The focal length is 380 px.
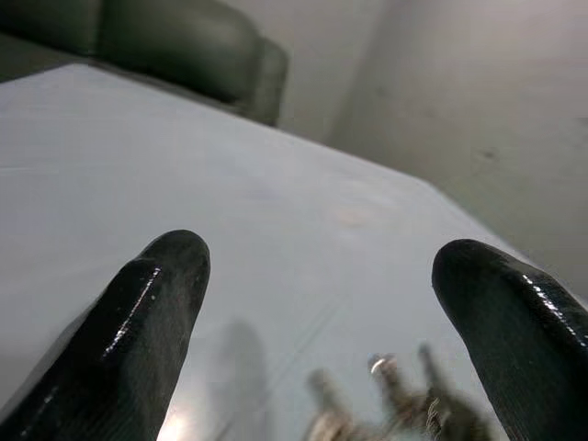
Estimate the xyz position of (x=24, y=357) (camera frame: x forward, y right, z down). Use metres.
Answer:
(0.139, -0.104, 0.052)

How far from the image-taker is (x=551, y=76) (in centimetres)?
90.2

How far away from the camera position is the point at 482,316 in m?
0.08

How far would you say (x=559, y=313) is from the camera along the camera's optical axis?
0.208 feet

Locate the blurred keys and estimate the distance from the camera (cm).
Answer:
(391, 403), 19.4 cm

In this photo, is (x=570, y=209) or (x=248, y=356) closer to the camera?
(x=248, y=356)

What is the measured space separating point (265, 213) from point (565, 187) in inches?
31.10

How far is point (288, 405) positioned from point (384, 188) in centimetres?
57.3

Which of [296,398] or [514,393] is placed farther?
[296,398]

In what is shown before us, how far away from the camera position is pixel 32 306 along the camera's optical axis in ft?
0.53

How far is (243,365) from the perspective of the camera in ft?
0.58

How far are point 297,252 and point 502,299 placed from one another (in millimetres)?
241

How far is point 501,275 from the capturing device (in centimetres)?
7.6

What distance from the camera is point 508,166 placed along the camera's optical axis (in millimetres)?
946

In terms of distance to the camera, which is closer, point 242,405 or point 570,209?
point 242,405

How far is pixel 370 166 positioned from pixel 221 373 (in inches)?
27.05

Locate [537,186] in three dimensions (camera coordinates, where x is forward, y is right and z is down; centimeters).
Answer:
(88.0, 55.8, -7.7)

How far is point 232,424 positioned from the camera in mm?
147
